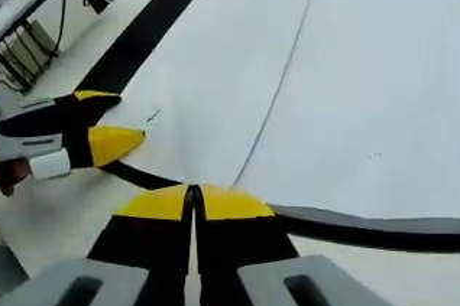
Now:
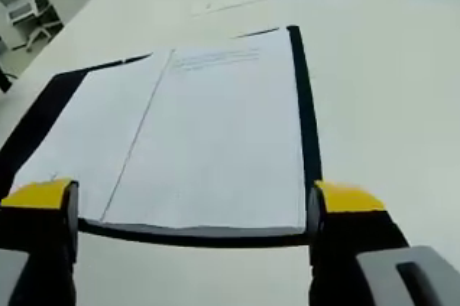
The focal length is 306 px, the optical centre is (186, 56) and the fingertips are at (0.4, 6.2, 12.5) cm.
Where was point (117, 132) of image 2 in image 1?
[262, 46]
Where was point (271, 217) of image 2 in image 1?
out of view
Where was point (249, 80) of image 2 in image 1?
out of view
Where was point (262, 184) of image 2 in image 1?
out of view
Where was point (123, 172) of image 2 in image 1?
[273, 106]
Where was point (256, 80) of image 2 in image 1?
out of view
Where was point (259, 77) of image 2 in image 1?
out of view
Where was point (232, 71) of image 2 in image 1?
out of view
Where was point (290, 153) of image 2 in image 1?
out of view
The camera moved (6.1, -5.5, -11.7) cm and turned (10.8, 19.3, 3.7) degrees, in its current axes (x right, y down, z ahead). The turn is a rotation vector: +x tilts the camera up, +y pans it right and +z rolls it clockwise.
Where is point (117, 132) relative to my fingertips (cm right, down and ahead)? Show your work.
Match in image 1: (262, 46)
Lens distortion: too large to triangulate
Estimated depth ~ 37.2 cm
Right of the camera ~ -8.7 cm
Down from the camera ~ 9.6 cm
Offset = (right, down, depth) - fingertips = (-8.7, 9.6, 37.2) - (0.4, 6.2, 12.5) = (-9.1, 3.4, 24.7) cm
Would the fingertips close on that exact spot? no
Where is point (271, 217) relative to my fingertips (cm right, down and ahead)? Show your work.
Match in image 1: out of view, so can't triangulate
Estimated depth ~ 20.9 cm
Right of the camera ~ 6.6 cm
Down from the camera ~ 12.6 cm
Offset = (right, down, depth) - fingertips = (6.6, 12.6, 20.9) - (0.4, 6.2, 12.5) = (6.2, 6.4, 8.4) cm
Would the fingertips close on that exact spot? no
